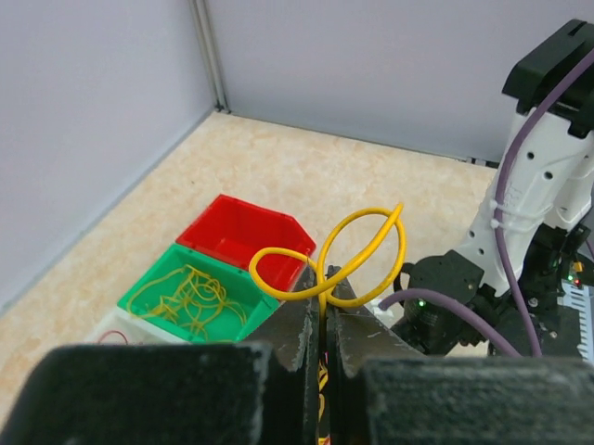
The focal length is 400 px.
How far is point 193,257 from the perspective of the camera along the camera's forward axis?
0.60 m

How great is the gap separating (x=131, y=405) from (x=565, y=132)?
1.162 ft

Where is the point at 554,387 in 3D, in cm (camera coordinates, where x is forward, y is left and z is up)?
(3.0, -2.0, -1.3)

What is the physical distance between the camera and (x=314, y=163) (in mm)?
851

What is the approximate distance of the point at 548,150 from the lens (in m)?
0.31

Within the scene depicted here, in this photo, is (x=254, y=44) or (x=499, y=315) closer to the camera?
(x=499, y=315)

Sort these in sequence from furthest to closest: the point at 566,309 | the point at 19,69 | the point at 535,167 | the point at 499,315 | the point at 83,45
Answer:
the point at 83,45, the point at 19,69, the point at 566,309, the point at 499,315, the point at 535,167

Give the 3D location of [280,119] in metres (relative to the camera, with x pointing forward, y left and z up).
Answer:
(1.044, 0.040, 0.268)

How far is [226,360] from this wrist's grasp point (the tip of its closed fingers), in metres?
0.12

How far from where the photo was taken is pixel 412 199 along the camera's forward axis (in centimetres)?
75.4

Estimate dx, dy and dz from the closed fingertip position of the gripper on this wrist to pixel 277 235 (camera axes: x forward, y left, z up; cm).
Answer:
(51.6, 4.0, -0.1)

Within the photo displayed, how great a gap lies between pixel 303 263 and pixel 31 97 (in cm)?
49.1

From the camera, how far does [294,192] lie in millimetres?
793

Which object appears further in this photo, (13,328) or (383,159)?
(383,159)

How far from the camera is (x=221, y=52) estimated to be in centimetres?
97.8

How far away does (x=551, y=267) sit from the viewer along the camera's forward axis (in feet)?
1.88

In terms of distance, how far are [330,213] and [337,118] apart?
32.5cm

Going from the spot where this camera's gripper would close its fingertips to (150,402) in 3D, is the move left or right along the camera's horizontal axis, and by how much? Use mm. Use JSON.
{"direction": "left", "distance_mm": 21}

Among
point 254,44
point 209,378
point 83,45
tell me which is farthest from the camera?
point 254,44

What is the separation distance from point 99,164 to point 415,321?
26.78 inches

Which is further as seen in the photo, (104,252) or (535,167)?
(104,252)

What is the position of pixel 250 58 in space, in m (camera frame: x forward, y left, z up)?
(0.957, 0.110, 0.389)

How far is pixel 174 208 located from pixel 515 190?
0.62m

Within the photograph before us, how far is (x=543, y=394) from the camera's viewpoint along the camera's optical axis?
1.17 inches

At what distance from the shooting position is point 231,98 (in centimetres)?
106.5

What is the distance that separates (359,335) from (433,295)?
25.5 cm

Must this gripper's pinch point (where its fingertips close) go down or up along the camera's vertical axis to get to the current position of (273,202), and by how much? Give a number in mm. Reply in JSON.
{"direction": "up", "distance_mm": 58}
